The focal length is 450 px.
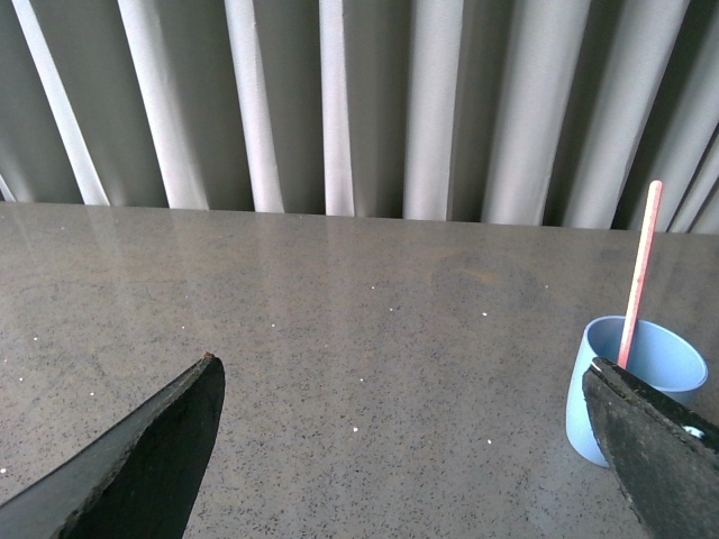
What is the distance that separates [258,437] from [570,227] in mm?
595

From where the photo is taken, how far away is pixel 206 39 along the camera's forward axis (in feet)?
2.08

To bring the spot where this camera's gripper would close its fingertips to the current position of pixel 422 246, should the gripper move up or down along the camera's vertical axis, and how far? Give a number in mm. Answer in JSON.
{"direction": "up", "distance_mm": 65}

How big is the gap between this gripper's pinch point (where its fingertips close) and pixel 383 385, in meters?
0.34

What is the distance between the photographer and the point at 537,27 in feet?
1.84

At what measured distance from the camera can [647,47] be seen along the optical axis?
556 mm

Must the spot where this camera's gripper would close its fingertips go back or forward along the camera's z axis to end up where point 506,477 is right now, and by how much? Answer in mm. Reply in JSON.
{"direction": "forward", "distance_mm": 243}

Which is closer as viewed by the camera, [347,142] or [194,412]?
[194,412]

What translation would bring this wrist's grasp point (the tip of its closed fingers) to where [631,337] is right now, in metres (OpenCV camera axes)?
(0.191, 0.024, 0.224)

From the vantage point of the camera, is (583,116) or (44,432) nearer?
(44,432)

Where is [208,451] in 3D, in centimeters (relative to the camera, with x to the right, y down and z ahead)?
(-3.1, 3.7, 9.3)

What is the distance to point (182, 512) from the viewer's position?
0.08m

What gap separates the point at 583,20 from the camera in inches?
21.23

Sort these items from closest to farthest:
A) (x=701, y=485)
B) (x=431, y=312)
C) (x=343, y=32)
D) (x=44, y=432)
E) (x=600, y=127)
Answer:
(x=701, y=485)
(x=44, y=432)
(x=431, y=312)
(x=343, y=32)
(x=600, y=127)

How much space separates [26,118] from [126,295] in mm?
415

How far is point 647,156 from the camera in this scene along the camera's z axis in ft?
2.19

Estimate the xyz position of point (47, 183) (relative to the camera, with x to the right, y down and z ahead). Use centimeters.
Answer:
(-55.4, -16.4, 79.0)

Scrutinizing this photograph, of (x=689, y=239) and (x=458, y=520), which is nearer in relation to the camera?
(x=458, y=520)

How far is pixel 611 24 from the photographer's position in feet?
1.88

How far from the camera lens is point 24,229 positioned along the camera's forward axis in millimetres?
715

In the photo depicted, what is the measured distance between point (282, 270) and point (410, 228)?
0.748 feet

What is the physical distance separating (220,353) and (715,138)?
70.8 cm

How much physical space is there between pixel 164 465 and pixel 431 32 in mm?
631

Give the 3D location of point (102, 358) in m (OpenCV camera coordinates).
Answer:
(-0.261, 0.084, 0.454)

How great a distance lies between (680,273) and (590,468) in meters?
0.39

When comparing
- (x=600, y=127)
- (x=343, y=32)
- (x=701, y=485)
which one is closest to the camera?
(x=701, y=485)

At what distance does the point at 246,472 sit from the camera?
347 mm
